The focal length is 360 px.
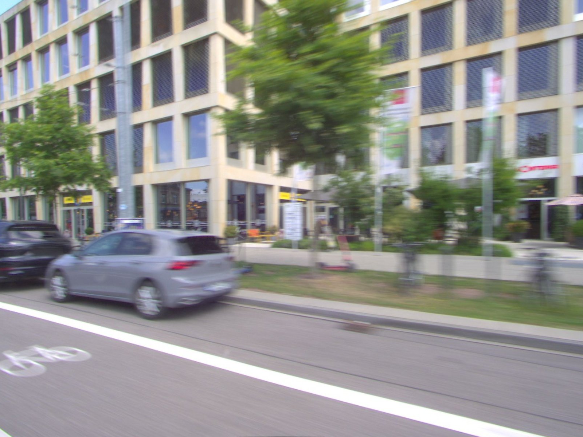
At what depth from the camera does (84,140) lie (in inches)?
609

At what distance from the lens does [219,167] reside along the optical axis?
19.0m

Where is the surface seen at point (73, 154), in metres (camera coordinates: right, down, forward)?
(-9.27, -2.60, 14.92)

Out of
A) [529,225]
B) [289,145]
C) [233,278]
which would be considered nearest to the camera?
[233,278]

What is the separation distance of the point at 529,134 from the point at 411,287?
60.5 ft

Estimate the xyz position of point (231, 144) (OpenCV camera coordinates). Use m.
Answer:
(-1.49, -1.77, 8.90)

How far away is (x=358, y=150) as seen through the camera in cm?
900

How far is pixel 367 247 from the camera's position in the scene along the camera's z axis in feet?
50.6

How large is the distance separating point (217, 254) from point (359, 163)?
4.44 metres

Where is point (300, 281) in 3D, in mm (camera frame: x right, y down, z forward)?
(219, 1504, 8857)

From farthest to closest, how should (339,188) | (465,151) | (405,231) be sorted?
(465,151) → (339,188) → (405,231)

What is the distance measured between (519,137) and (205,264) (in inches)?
887

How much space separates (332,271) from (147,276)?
571cm

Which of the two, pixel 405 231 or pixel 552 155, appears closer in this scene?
pixel 405 231

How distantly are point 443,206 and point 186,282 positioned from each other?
11635 mm

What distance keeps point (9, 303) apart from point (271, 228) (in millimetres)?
16829

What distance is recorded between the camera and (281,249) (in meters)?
16.1

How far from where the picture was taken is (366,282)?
29.8ft

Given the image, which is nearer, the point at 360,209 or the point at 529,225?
the point at 360,209

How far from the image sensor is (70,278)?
267 inches

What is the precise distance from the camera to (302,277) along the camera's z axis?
9.64 m

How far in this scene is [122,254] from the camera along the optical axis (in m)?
6.34

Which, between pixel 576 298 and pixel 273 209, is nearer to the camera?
pixel 576 298
